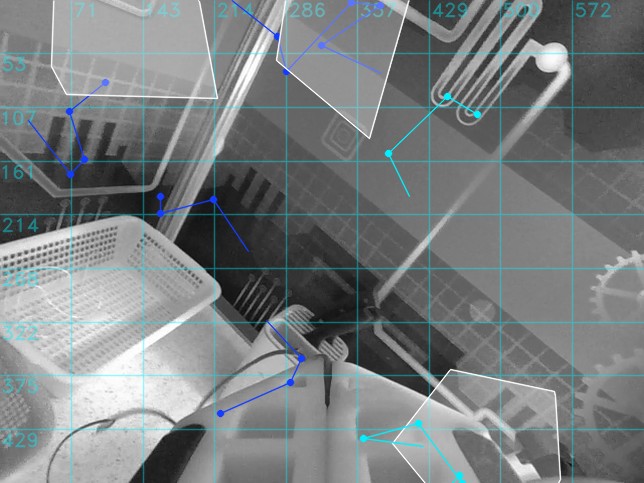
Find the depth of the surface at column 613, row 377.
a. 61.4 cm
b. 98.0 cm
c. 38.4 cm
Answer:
a
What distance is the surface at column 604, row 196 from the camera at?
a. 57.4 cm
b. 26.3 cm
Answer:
a
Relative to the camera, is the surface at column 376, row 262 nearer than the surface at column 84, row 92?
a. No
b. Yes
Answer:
a
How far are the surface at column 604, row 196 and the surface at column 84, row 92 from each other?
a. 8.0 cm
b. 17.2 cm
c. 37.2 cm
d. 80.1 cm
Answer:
d
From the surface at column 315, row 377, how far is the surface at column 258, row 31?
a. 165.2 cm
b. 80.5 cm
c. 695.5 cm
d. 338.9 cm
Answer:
b
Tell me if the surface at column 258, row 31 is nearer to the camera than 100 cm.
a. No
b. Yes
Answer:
b
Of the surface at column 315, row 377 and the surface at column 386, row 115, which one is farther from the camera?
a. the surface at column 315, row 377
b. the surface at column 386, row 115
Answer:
b
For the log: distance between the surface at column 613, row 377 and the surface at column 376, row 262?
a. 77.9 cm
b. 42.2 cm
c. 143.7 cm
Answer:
b
